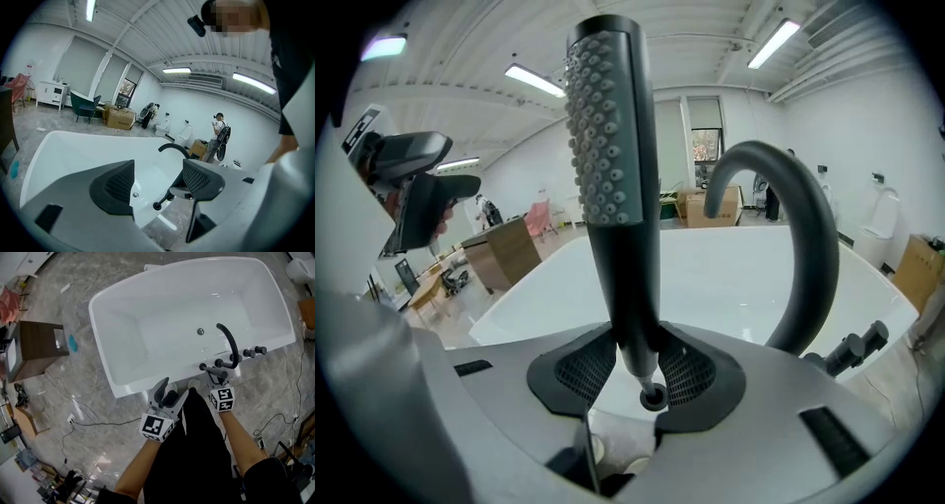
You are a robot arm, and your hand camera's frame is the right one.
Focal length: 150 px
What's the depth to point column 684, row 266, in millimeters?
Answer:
763 millimeters
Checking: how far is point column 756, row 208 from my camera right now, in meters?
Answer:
2.704 meters
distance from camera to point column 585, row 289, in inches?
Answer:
31.3 inches
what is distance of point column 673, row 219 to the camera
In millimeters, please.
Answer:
2833 millimeters
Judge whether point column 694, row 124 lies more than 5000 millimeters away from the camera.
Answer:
no
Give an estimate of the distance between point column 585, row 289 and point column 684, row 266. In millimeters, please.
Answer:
559 millimeters
